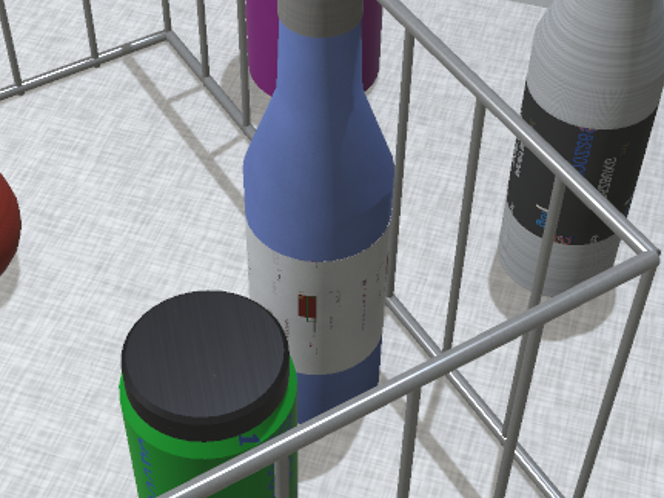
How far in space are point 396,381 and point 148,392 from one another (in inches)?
4.41

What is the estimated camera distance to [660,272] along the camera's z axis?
0.652m

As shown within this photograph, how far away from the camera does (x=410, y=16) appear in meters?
0.502

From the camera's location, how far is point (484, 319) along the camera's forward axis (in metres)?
0.629

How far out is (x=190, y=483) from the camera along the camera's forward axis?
36.0 cm

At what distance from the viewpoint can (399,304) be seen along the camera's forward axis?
625mm

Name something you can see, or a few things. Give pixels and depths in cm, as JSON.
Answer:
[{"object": "jar", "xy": [205, 415], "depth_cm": 44.9}, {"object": "bottle", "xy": [321, 185], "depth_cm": 47.6}]

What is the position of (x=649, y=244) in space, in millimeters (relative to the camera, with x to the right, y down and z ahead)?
(106, -2, 423)

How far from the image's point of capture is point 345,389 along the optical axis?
0.569 metres

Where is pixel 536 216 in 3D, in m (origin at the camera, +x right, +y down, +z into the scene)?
(0.097, -0.015, 0.604)

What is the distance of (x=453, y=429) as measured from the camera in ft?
1.921

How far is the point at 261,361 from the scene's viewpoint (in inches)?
18.33
